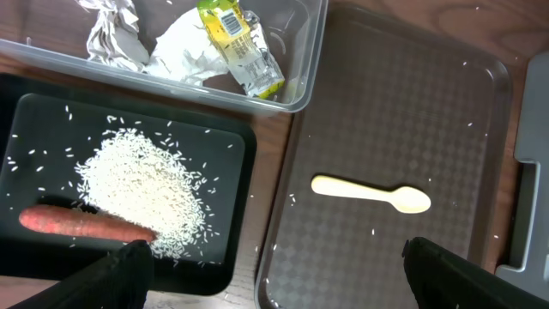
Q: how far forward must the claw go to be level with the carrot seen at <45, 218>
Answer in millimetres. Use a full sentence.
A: The along-axis distance from the fingertips to the carrot seen at <45, 218> works out to 151 mm.
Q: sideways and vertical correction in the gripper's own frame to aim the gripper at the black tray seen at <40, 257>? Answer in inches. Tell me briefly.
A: Go 9.9 in to the left and 6.2 in down.
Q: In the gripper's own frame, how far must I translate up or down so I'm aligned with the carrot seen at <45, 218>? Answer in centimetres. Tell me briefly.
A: Shift 10.9 cm down.
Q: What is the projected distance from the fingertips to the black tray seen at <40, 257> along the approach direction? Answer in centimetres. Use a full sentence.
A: The axial distance from the jaws to the black tray seen at <40, 257> is 14.5 cm.
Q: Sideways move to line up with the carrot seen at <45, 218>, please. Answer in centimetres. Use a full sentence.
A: Seen from the wrist camera, the carrot seen at <45, 218> is offset from the fingertips by 23.5 cm to the left.
